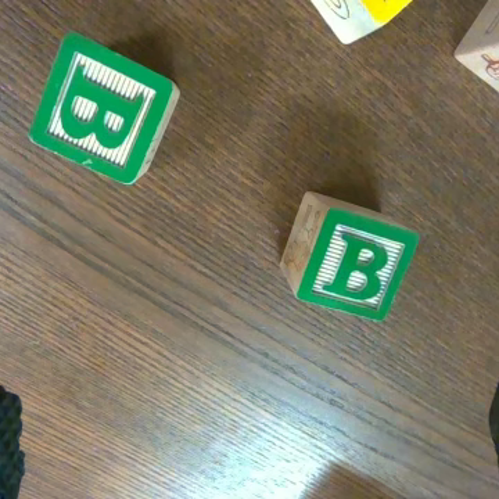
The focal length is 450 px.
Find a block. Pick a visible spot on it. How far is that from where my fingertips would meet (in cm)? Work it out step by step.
Where the fingertips would meet: at (237, 410), depth ≈ 9.5 cm
Block: at (110, 99), depth ≈ 11.7 cm
Ahead = object depth − fingertip depth = 11.7 − 9.5 = 2.2 cm
Right of the fingertips ≈ -3.3 cm
Down from the fingertips ≈ -7.3 cm
Total distance = √(ahead² + right² + down²) = √(2.2² + (-3.3)² + (-7.3)²) = 8.3 cm
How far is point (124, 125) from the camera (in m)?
0.12
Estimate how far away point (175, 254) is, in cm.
16.1
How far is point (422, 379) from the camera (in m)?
0.18
